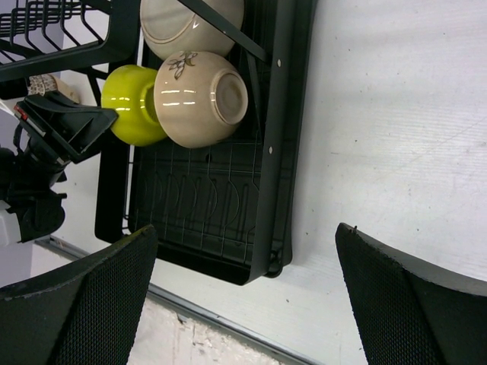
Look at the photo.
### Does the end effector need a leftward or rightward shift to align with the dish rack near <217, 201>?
Left

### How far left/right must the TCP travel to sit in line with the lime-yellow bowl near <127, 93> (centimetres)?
14.9 cm left

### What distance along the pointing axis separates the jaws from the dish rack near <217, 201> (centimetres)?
About 18.1 cm

